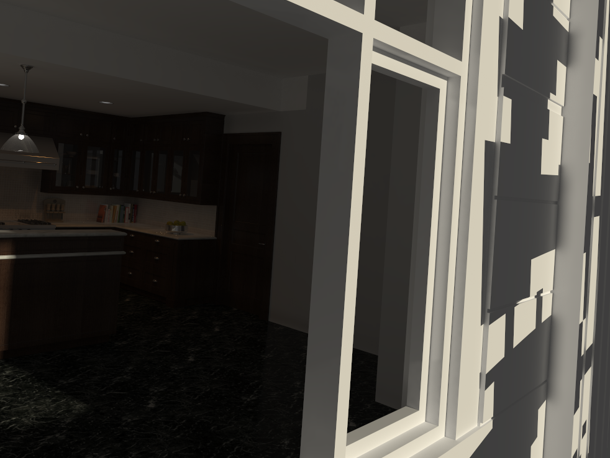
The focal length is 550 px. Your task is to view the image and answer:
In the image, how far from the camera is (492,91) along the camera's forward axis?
8.24 feet

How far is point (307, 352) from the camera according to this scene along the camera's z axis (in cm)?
201

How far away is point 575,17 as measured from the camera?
3222 mm

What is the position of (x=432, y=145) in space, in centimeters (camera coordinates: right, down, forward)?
(56, -37, 240)

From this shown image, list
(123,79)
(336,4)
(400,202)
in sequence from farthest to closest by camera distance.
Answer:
1. (123,79)
2. (400,202)
3. (336,4)

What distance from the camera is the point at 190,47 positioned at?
5.42 m

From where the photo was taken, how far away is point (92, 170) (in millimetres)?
8241

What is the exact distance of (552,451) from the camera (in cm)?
340

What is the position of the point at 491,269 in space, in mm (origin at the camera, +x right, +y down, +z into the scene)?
(879, 188, 2612)

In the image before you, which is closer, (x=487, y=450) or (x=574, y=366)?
(x=487, y=450)

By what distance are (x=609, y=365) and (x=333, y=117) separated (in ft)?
10.8

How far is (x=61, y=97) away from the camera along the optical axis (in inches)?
270

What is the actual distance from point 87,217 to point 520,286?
7.26m

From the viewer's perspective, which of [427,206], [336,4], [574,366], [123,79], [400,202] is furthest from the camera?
[123,79]

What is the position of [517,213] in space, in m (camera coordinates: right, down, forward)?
(1.09, -0.08, 2.81)

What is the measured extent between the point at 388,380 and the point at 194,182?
4137 mm

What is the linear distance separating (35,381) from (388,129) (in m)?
3.90

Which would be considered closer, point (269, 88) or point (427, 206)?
point (427, 206)

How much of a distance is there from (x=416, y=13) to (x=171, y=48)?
2.71 meters

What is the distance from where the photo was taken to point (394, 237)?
14.3 feet

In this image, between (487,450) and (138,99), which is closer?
(487,450)

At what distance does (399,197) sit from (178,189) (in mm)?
4220

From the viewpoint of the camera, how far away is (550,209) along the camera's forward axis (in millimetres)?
3214
